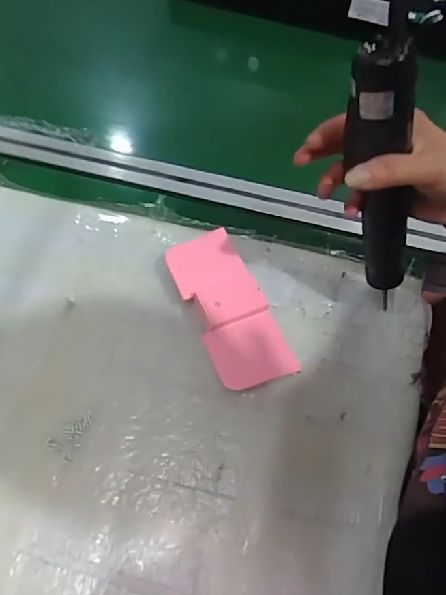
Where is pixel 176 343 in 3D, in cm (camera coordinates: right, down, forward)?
(-4.5, 4.5, 42.2)

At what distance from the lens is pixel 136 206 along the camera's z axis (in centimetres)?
50.8

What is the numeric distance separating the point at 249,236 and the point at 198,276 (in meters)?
0.096

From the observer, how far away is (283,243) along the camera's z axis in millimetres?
485

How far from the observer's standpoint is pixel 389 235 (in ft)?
1.229

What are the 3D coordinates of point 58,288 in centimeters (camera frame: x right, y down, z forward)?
(-16.8, -0.9, 44.5)

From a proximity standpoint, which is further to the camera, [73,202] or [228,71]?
[228,71]

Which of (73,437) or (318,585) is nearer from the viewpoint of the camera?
(318,585)

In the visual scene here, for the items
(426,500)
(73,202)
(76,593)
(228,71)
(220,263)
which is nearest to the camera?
(426,500)

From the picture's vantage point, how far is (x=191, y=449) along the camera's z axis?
0.378m

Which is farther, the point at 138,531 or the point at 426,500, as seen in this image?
the point at 138,531

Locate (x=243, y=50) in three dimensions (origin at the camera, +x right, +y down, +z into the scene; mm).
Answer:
(31, -378, 667)

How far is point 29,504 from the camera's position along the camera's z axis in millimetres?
353

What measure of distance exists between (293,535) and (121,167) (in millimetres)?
439

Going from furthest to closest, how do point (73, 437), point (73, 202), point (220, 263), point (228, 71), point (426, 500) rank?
point (228, 71)
point (73, 202)
point (220, 263)
point (73, 437)
point (426, 500)

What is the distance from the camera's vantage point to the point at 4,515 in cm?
34.9

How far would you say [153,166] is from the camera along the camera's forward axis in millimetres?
538

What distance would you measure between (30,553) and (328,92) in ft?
2.268

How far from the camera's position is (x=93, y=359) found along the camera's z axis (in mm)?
409

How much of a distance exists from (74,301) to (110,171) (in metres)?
0.186

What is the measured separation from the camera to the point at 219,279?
427mm

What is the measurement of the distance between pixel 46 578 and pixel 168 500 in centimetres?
10.4

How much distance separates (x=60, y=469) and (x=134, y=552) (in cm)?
9.0
